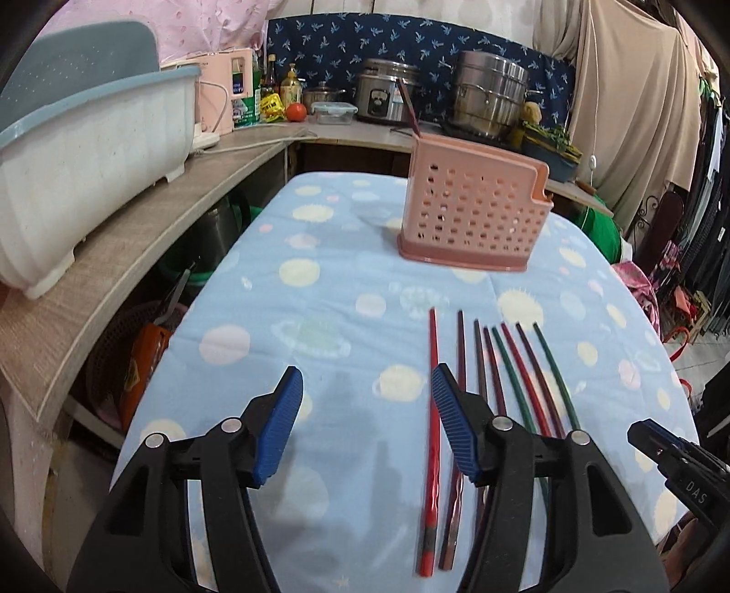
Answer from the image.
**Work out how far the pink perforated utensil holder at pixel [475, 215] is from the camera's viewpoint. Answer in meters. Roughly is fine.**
About 0.29 meters.

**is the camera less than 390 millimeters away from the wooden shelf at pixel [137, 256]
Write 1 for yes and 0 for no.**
1

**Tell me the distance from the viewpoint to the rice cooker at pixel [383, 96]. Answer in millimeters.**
About 792 millimeters from the camera.

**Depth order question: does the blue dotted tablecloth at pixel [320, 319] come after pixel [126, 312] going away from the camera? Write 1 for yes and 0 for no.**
0

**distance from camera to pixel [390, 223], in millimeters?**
400 millimeters.

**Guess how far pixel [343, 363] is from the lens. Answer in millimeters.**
Somewhere near 224 millimeters.

